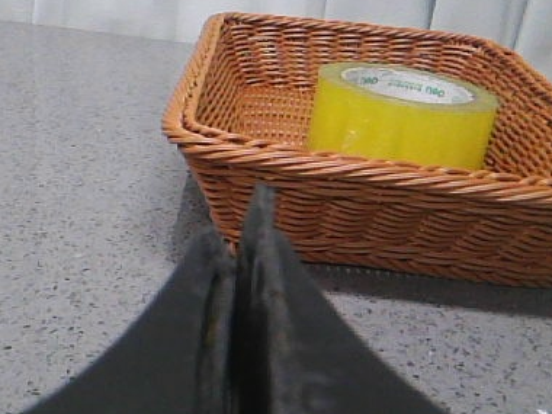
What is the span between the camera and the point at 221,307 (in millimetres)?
101

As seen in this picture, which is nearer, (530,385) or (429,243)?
(530,385)

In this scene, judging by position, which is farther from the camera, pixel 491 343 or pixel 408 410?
pixel 491 343

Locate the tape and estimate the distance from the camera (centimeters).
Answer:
[401,114], 39.9 centimeters

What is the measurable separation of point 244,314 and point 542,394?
8.62 inches

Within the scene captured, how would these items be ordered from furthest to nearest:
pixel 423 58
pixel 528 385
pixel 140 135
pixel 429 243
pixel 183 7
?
1. pixel 183 7
2. pixel 423 58
3. pixel 140 135
4. pixel 429 243
5. pixel 528 385

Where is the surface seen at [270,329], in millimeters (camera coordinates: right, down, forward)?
(-1, 14, 88)

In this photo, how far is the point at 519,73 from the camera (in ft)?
1.686

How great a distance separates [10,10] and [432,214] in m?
0.604

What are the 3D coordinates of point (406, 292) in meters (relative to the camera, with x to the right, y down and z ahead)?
(0.060, 0.039, 0.340)

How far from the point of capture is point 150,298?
0.309 m

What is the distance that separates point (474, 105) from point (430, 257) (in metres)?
0.123

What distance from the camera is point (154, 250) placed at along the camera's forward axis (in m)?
0.343

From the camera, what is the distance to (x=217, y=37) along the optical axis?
1.639 feet

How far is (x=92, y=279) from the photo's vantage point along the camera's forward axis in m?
0.315

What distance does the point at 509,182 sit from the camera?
0.300 m

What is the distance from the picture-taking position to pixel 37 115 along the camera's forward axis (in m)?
0.494

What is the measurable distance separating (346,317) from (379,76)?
0.701 ft
